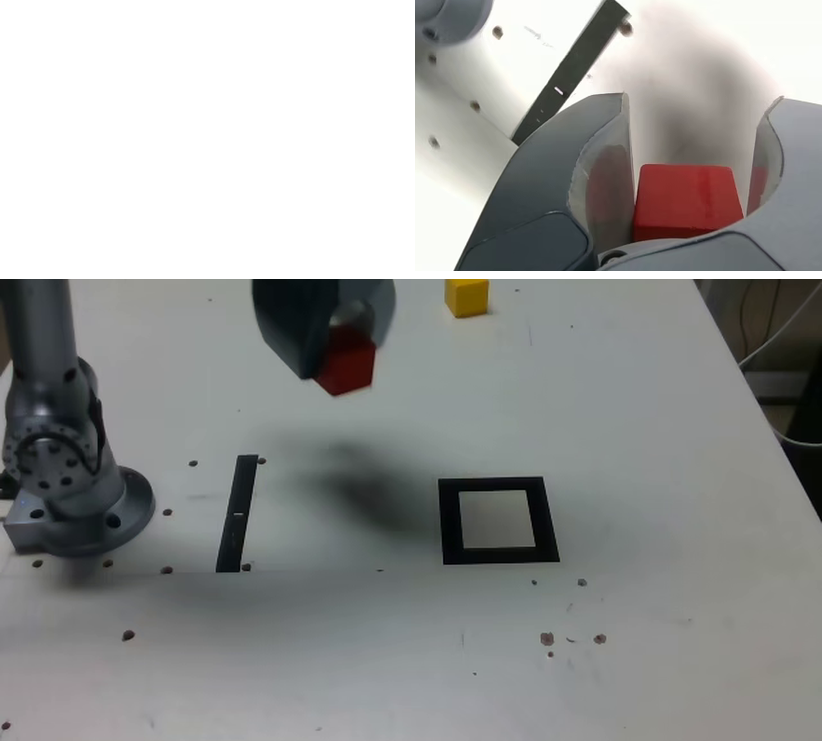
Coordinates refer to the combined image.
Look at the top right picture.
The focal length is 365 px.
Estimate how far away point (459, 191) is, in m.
0.355
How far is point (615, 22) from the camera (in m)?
0.248
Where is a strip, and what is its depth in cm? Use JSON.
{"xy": [575, 66], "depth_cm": 26.9}
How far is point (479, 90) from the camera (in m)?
0.300
